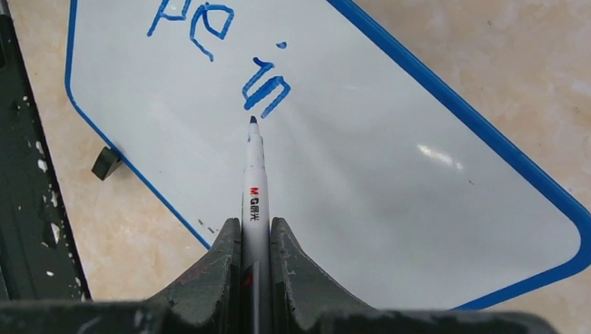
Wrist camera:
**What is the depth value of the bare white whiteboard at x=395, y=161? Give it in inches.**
7.4 inches.

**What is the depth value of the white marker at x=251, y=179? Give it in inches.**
5.8 inches.

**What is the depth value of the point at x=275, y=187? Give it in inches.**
9.3 inches.

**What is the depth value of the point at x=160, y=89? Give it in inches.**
9.7 inches.

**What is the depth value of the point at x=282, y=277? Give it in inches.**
3.5 inches.

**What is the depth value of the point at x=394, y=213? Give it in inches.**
8.0 inches.

